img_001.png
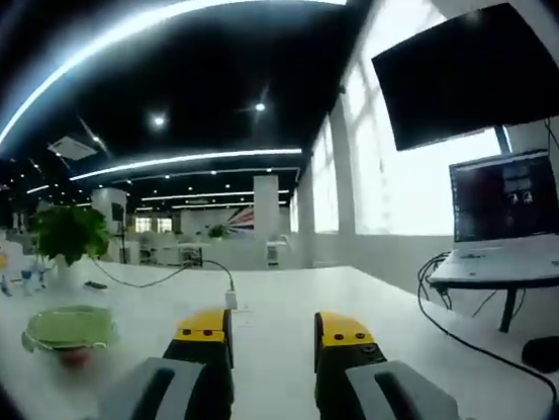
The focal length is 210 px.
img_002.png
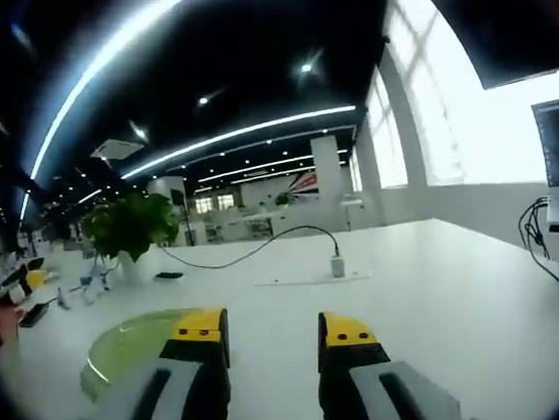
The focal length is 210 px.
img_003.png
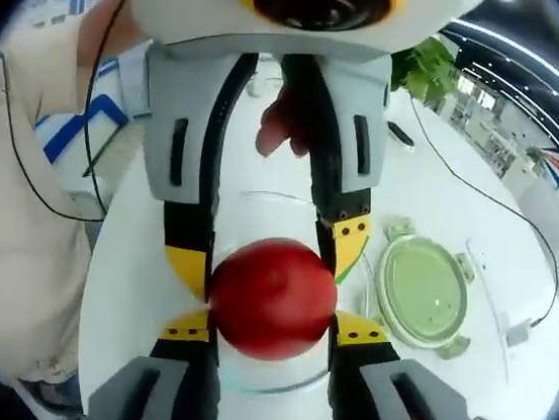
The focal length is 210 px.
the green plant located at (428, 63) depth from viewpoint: 0.28 metres
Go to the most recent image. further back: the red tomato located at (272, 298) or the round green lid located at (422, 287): the round green lid
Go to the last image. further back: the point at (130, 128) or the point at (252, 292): the point at (130, 128)
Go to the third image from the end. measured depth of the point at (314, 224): 4.39 metres
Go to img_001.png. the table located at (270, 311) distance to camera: 0.52 metres
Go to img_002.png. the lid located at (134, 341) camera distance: 0.18 metres
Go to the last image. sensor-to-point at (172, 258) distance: 0.10 metres
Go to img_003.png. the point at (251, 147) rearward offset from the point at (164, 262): 0.16 metres
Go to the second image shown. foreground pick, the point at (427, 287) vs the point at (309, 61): the point at (427, 287)
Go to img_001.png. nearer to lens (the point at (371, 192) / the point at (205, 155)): the point at (371, 192)
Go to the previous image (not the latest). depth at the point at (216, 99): 3.17 metres
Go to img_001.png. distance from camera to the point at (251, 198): 5.55 metres
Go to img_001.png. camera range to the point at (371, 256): 1.75 metres
